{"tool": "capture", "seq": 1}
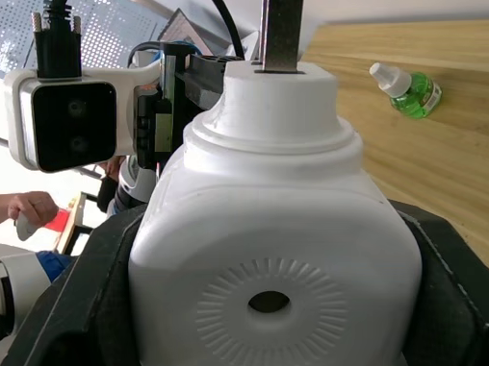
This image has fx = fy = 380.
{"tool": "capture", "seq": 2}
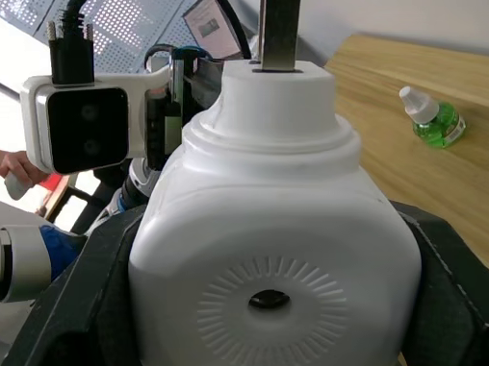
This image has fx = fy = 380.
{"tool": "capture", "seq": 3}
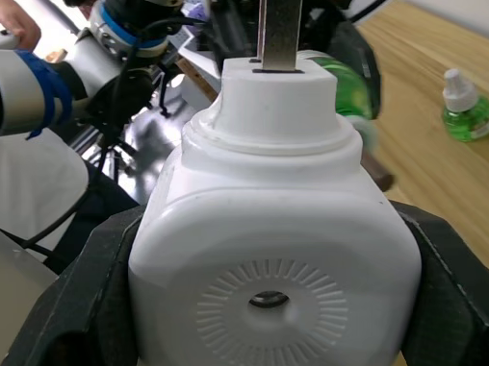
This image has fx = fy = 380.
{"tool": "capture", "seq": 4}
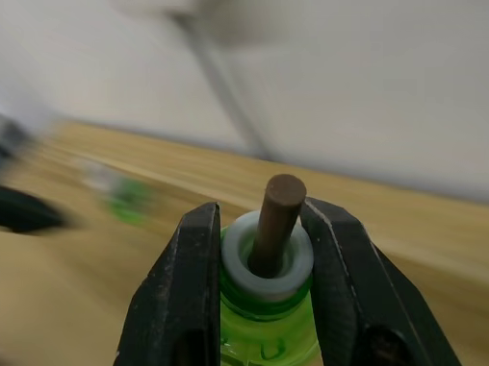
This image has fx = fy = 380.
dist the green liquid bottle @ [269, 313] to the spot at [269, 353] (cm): 1.7
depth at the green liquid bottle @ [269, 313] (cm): 8.3
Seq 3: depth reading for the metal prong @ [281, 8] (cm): 7.0
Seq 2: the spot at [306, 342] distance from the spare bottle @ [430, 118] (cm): 42.0
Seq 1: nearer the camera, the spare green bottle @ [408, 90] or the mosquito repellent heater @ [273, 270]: mosquito repellent heater
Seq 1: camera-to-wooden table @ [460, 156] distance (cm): 40.7
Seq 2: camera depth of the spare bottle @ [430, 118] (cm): 43.2
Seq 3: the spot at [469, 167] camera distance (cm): 42.9
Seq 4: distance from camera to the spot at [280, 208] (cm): 6.8
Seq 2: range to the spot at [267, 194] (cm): 6.6
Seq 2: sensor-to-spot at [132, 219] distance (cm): 8.2
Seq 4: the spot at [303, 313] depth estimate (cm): 8.9
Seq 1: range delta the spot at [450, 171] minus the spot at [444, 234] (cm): 33.7
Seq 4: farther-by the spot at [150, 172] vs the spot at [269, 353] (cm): 38.2
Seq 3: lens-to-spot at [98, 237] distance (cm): 7.7
